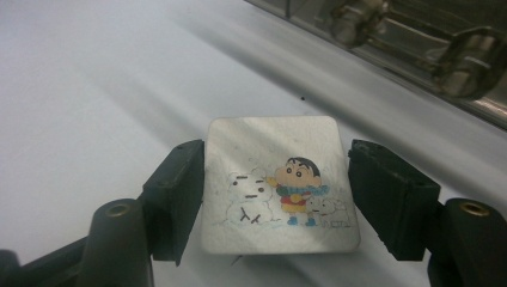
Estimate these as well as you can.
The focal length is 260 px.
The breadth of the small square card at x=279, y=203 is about 4.8 cm.
